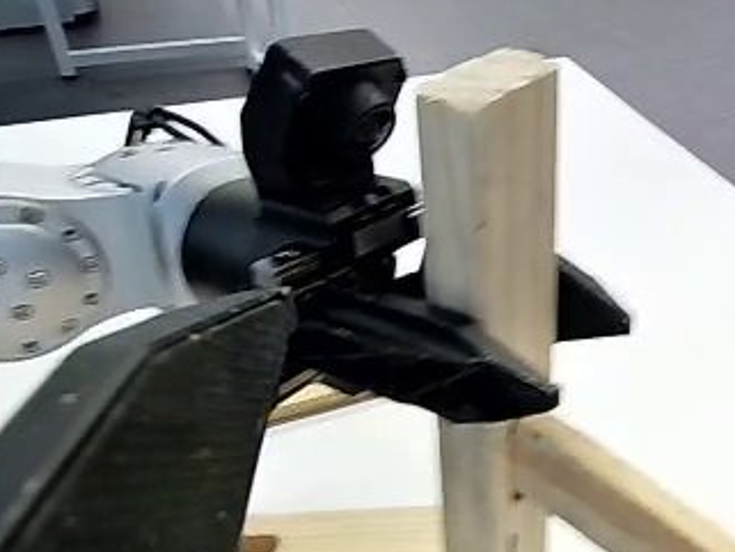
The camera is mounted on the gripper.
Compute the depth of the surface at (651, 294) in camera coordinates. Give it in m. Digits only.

0.464

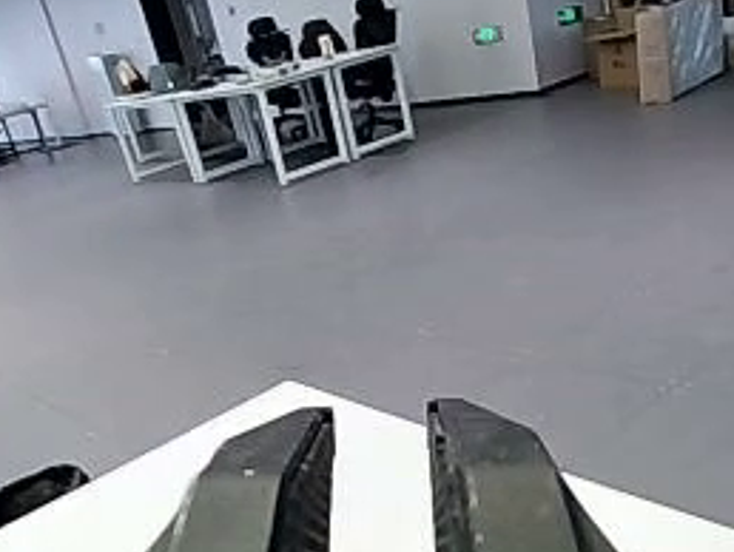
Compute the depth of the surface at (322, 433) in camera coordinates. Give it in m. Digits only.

0.091

